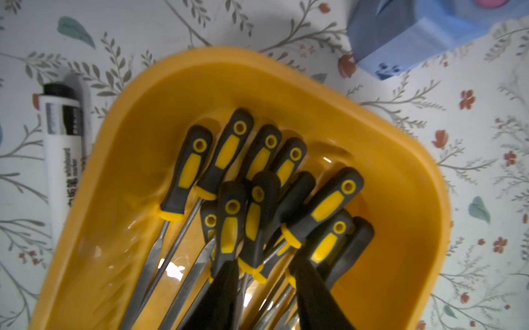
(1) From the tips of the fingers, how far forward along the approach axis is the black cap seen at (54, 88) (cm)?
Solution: 5 cm
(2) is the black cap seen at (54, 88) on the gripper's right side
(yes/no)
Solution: No
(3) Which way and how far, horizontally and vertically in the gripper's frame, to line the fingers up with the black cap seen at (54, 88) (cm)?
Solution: Left: 12 cm, up: 8 cm
